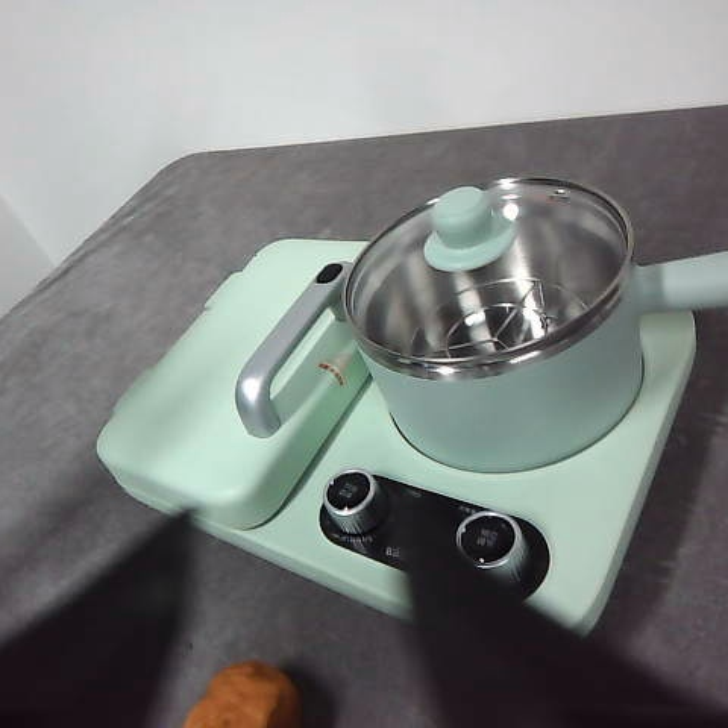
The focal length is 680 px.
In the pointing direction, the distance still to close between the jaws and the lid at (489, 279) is 27 centimeters.
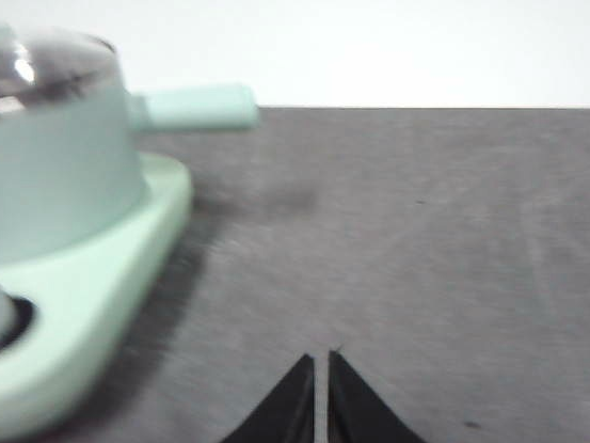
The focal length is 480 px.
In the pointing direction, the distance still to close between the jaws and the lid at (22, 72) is 16 centimeters.
